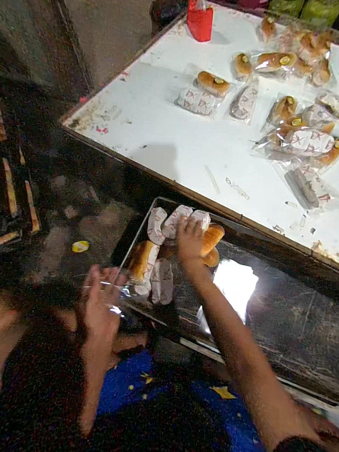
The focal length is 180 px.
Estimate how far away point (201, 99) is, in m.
0.649
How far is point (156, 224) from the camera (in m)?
0.545
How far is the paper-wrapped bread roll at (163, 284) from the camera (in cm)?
53.8
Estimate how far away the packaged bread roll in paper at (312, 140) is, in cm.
55.3
